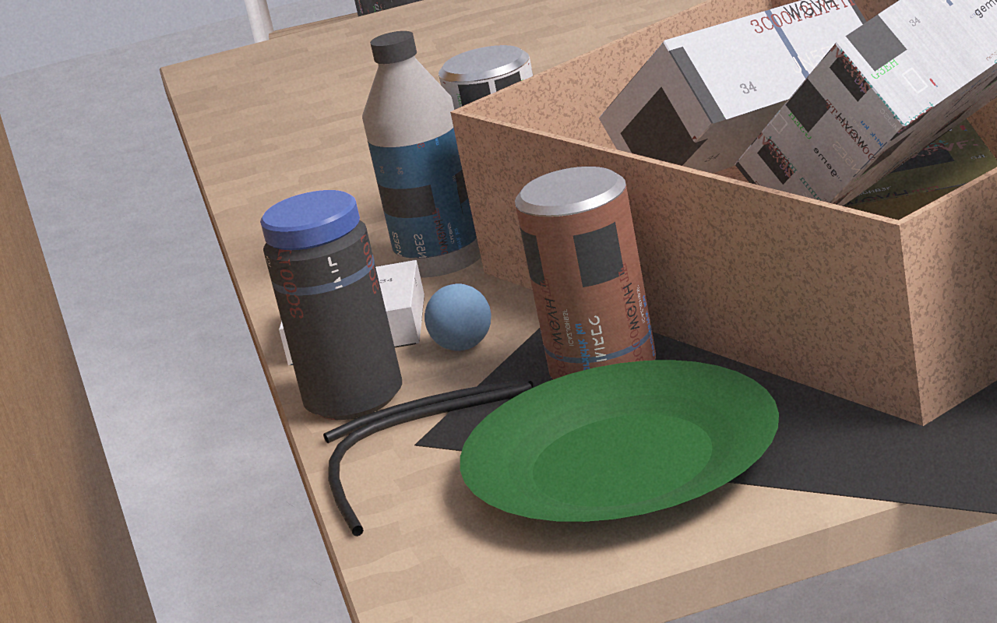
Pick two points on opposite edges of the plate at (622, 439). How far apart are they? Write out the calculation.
Actual size ≈ 17.8 cm
Edges: (459, 468), (778, 412)
Apparent size = √((778 − 459)² + (468 − 412)²) = 324 px
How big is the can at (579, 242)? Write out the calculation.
Actual size ≈ 11.9 cm
Edges: (565, 169), (603, 365)
Apparent size = √((603 − 565)² + (365 − 169)²) = 200 px
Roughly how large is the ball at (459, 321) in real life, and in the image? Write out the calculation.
Actual size ≈ 4.2 cm
Edges: (442, 287), (472, 346)
Apparent size = √((472 − 442)² + (346 − 287)²) = 66 px
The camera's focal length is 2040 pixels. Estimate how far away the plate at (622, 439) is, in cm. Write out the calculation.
Distance = focal length × actual size / apparent size = 2040 × 17.8 / 324 = 112.1 cm
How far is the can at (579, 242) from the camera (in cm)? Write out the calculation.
Distance = focal length × actual size / apparent size = 2040 × 11.9 / 200 = 121.4 cm
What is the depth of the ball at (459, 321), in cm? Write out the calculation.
Distance = focal length × actual size / apparent size = 2040 × 4.2 / 66 = 129.8 cm
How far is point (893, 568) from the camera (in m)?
2.610
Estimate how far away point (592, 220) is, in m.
1.175
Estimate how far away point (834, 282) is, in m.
1.124
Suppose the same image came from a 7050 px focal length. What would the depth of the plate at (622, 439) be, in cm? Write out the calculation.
Distance = focal length × actual size / apparent size = 7050 × 17.8 / 324 = 387.3 cm
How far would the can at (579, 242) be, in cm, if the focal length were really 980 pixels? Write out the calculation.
Distance = focal length × actual size / apparent size = 980 × 11.9 / 200 = 58.3 cm
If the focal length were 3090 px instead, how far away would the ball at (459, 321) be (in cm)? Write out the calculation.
Distance = focal length × actual size / apparent size = 3090 × 4.2 / 66 = 196.6 cm
